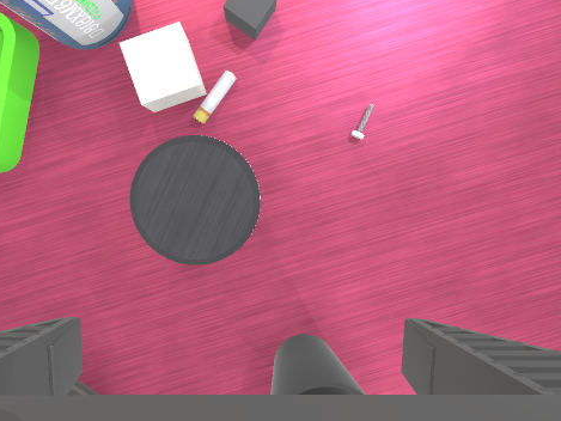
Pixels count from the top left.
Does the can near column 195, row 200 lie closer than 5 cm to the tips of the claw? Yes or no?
No.
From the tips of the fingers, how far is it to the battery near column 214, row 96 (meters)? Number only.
0.239
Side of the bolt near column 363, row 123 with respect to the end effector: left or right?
right
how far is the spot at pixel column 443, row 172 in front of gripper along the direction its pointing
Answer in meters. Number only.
0.223
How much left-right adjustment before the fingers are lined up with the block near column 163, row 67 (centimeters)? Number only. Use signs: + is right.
-5.6
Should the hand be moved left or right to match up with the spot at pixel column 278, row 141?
right
